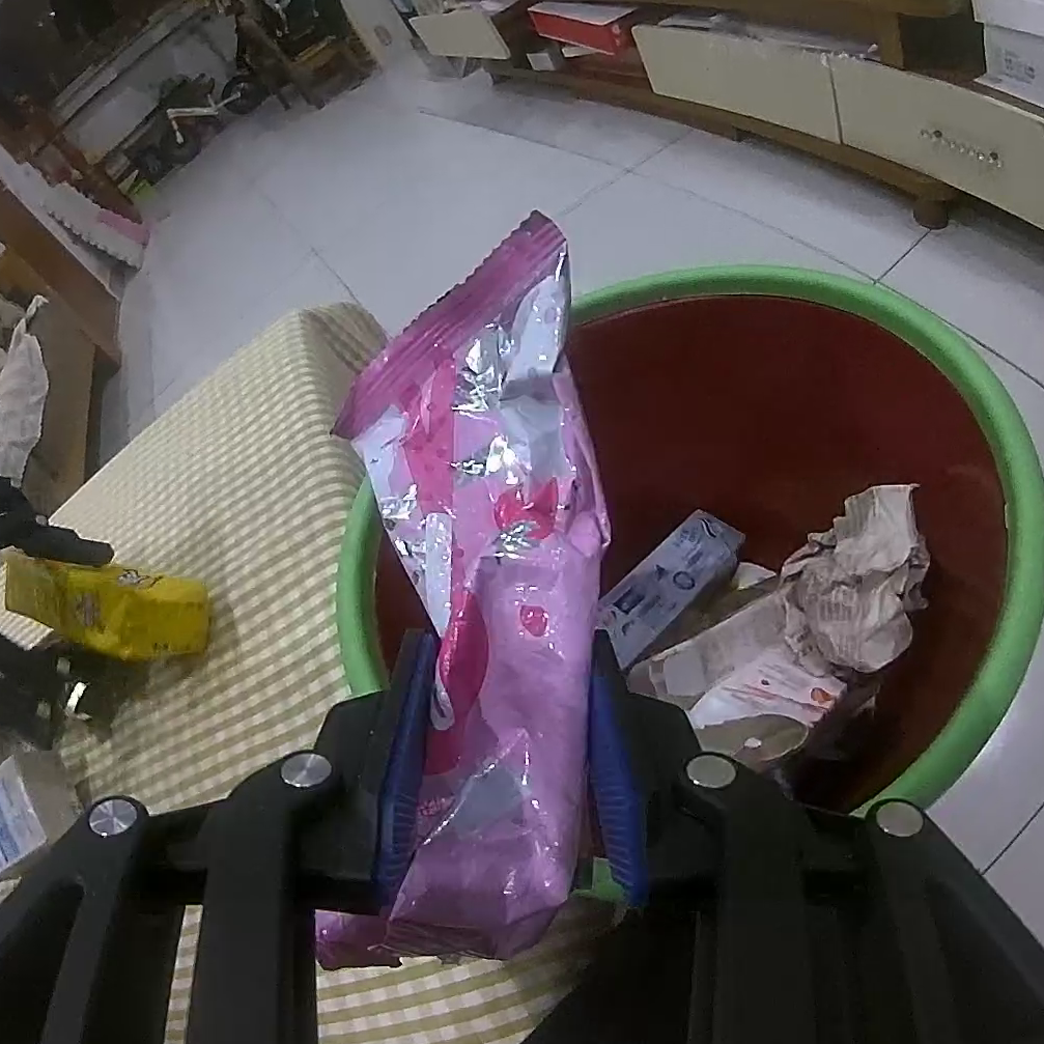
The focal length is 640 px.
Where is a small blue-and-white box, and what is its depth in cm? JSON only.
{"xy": [670, 580], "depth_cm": 35.1}
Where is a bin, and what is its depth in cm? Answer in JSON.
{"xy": [1008, 439], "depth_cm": 15.4}
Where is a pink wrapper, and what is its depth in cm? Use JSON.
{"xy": [487, 564], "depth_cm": 11.5}
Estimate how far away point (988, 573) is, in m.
0.17
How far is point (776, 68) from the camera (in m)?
0.83
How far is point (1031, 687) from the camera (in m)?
0.46
